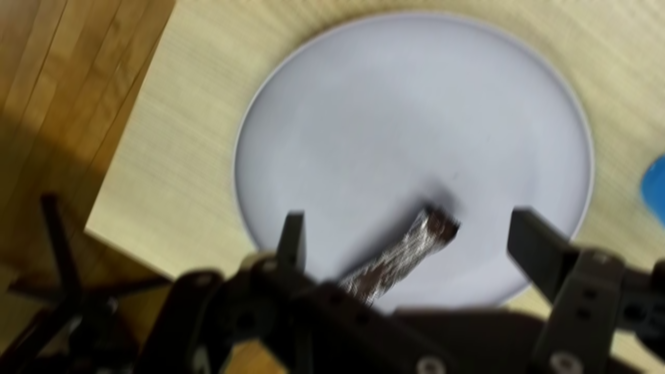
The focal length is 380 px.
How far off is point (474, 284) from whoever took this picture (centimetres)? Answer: Approximately 33 cm
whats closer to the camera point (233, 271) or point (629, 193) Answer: Point (629, 193)
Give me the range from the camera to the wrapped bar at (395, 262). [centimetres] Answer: Approximately 30 cm
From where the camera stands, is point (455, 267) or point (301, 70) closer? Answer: Point (301, 70)
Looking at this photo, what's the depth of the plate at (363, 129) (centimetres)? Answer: Approximately 28 cm
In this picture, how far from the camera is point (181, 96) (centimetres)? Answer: Approximately 29 cm
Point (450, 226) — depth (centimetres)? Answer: Approximately 28 cm
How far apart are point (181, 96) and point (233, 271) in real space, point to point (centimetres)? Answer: Approximately 17 cm
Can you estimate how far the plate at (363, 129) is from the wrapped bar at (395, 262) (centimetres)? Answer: Approximately 11 cm
